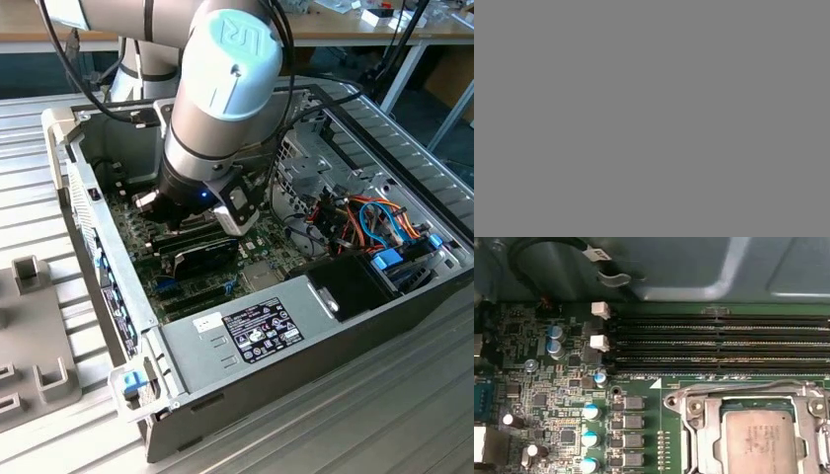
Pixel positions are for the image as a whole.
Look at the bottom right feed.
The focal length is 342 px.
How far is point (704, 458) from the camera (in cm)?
18.5
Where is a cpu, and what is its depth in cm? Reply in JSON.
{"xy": [759, 451], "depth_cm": 18.5}
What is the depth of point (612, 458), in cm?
18.8
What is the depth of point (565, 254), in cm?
17.1
